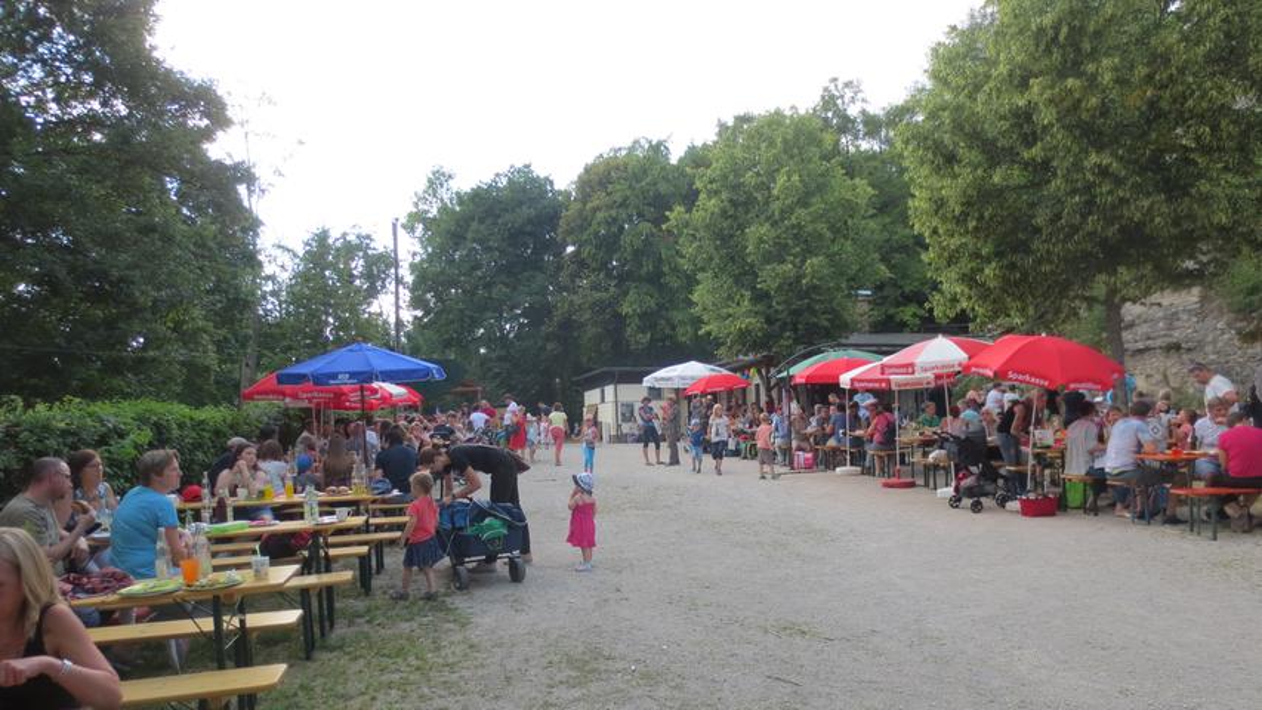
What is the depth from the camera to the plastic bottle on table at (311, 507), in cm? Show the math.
Edges: (311, 486), (311, 523)
Actual size parallel to the image plane ≈ 32.1 cm
Size in the image = 523 - 486 = 37 px
Focal length ≈ 940 px
Depth = focal length × actual size / size in the image = 940 × 32.1 / 37 = 815.5 cm
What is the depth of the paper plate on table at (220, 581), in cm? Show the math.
Edges: (189, 586), (245, 580)
Actual size parallel to the image plane ≈ 32.8 cm
Size in the image = √((245 - 189)² + (586 - 580)²) = 56 px
Depth = focal length × actual size / size in the image = 940 × 32.8 / 56 = 550.6 cm
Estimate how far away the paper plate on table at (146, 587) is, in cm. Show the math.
Edges: (117, 591), (184, 585)
Actual size parallel to the image plane ≈ 37.7 cm
Size in the image = √((184 - 117)² + (591 - 585)²) = 67 px
Depth = focal length × actual size / size in the image = 940 × 37.7 / 67 = 528.9 cm
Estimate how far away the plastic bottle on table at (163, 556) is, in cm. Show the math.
Edges: (162, 530), (164, 578)
Actual size parallel to the image plane ≈ 28.2 cm
Size in the image = √((164 - 162)² + (578 - 530)²) = 48 px
Depth = focal length × actual size / size in the image = 940 × 28.2 / 48 = 552.2 cm
